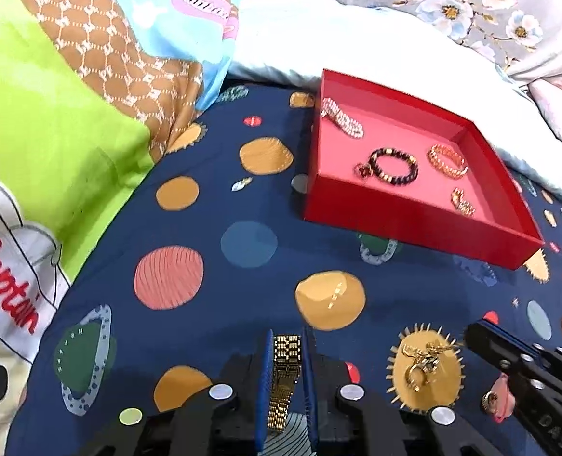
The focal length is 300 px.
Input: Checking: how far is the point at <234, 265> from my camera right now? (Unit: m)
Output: 0.201 meters
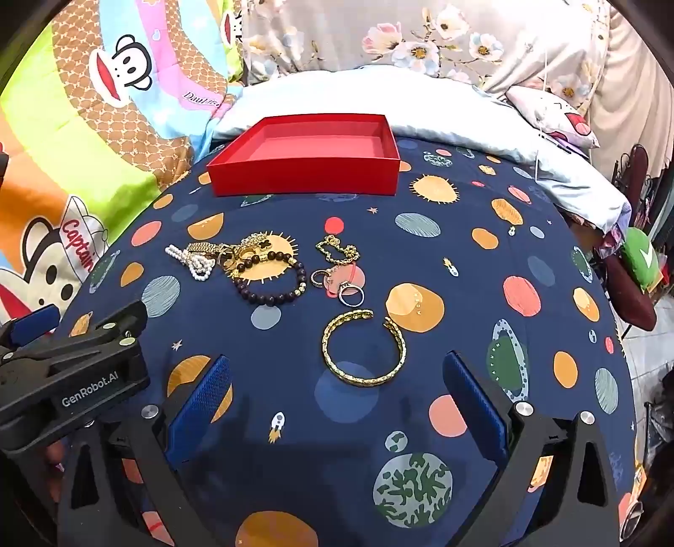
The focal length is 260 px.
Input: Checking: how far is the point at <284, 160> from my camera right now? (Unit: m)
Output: 0.273 meters
